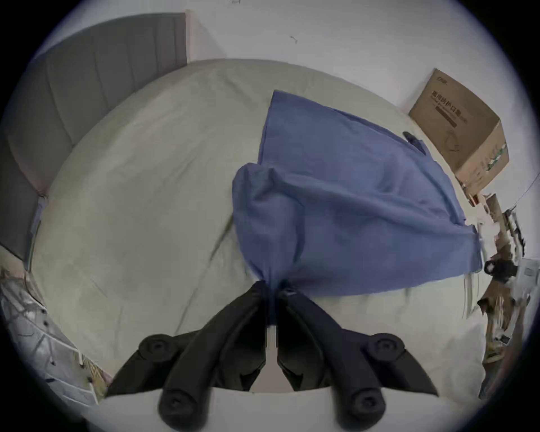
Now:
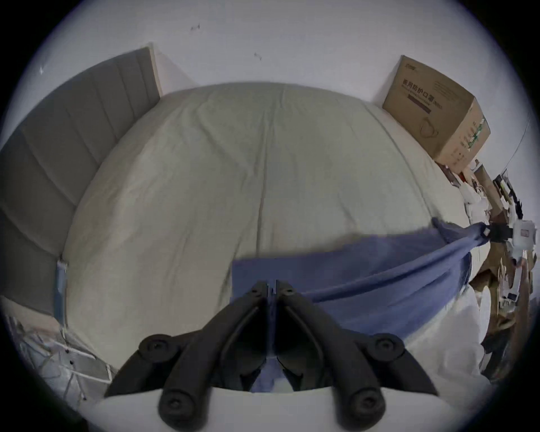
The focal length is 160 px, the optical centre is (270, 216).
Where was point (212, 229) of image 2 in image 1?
[223, 161]
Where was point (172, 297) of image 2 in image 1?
[143, 240]
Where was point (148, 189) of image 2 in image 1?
[155, 122]
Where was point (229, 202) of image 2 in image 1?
[251, 139]
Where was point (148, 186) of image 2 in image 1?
[157, 119]
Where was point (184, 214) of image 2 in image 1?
[191, 143]
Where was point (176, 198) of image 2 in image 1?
[186, 129]
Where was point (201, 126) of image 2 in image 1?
[228, 80]
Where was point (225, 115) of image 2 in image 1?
[255, 77]
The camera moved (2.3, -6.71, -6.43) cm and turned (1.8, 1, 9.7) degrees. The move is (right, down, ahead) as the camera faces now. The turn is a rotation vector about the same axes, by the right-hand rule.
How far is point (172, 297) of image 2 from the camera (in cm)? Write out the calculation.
Same point in image 1: (143, 240)
Lens distortion: too large to triangulate
Estimated depth ≈ 17.7 cm
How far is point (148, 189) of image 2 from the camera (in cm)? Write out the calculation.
Same point in image 1: (155, 122)
Lens distortion: too large to triangulate
Estimated depth ≈ 26.5 cm
